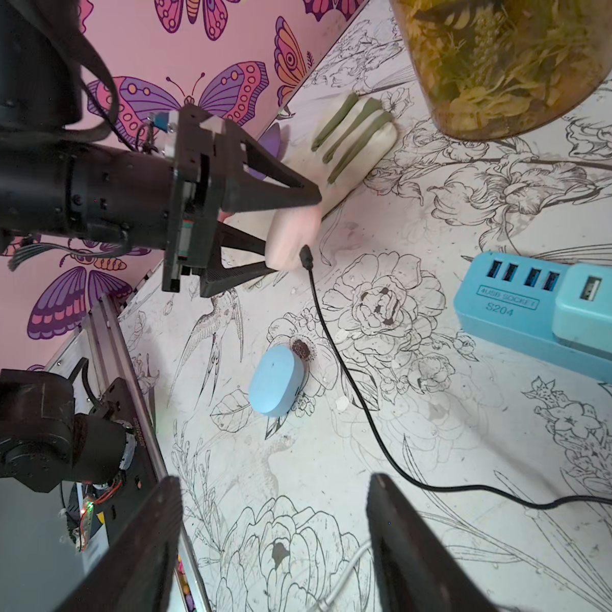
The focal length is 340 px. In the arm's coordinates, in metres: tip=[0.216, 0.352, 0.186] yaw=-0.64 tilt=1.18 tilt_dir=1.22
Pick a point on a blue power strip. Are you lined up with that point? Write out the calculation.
Blue power strip: at (506, 317)
Going straight down, the gripper lands at: (434, 535)
Offset right in the image ≈ 0.078 m
Offset up in the image ≈ 0.103 m
Image right, in the arm's axes = (cos(yaw), sin(yaw)) = (cos(-0.64), sin(-0.64)) = (0.802, -0.597)
Image up, in the arm's axes = (-sin(yaw), cos(yaw)) = (0.597, 0.802)
Move = offset right × image right + offset up × image up = 0.078 × (0.802, -0.597) + 0.103 × (0.597, 0.802) = (0.124, 0.036) m
New position = tip + move = (0.216, 0.352) + (0.124, 0.036) = (0.340, 0.388) m
Distance to move = √(0.124² + 0.036²) = 0.129 m
Lined up (within 0.02 m)? 0.129 ≥ 0.02, so no
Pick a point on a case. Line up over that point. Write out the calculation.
Case: at (293, 239)
Going straight down, the gripper lands at: (434, 535)
Offset right in the image ≈ -0.028 m
Offset up in the image ≈ 0.161 m
Image right, in the arm's axes = (cos(yaw), sin(yaw)) = (cos(-0.64), sin(-0.64)) = (0.802, -0.597)
Image up, in the arm's axes = (-sin(yaw), cos(yaw)) = (0.597, 0.802)
Move = offset right × image right + offset up × image up = -0.028 × (0.802, -0.597) + 0.161 × (0.597, 0.802) = (0.074, 0.146) m
New position = tip + move = (0.216, 0.352) + (0.074, 0.146) = (0.290, 0.498) m
Distance to move = √(0.074² + 0.146²) = 0.164 m
Lined up to begin with (within 0.02 m)? 0.164 ≥ 0.02, so no
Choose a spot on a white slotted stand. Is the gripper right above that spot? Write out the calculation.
White slotted stand: at (353, 137)
Going straight down, the gripper lands at: (434, 535)
Offset right in the image ≈ 0.009 m (as if seen from straight overhead; perspective puts the point's pixel left of the landing spot)
Offset up in the image ≈ 0.362 m
Image right, in the arm's axes = (cos(yaw), sin(yaw)) = (cos(-0.64), sin(-0.64)) = (0.802, -0.597)
Image up, in the arm's axes = (-sin(yaw), cos(yaw)) = (0.597, 0.802)
Move = offset right × image right + offset up × image up = 0.009 × (0.802, -0.597) + 0.362 × (0.597, 0.802) = (0.223, 0.285) m
New position = tip + move = (0.216, 0.352) + (0.223, 0.285) = (0.439, 0.637) m
Distance to move = √(0.223² + 0.285²) = 0.362 m
Lined up (within 0.02 m)? 0.362 ≥ 0.02, so no
